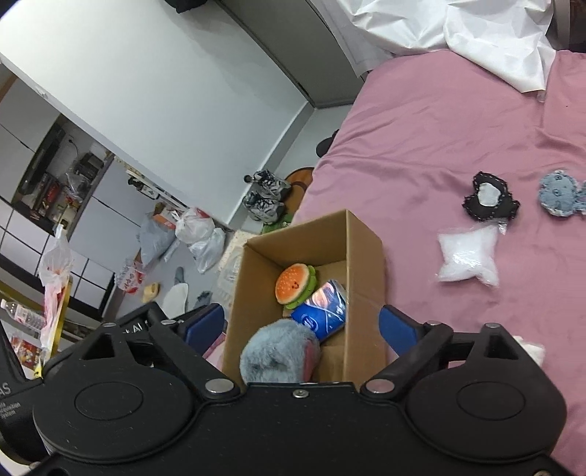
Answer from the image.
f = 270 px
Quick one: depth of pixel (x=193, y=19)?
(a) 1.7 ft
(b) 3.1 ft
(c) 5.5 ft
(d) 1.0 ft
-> (b) 3.1 ft
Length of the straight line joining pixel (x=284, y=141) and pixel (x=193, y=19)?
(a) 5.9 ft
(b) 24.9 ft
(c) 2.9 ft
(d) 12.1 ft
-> (c) 2.9 ft
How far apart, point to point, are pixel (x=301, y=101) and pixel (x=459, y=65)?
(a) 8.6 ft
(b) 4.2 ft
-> (b) 4.2 ft
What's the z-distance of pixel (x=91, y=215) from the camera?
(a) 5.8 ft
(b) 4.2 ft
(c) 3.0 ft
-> (a) 5.8 ft
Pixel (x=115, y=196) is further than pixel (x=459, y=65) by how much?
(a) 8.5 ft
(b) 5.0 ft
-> (b) 5.0 ft
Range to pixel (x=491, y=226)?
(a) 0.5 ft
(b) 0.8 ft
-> (b) 0.8 ft
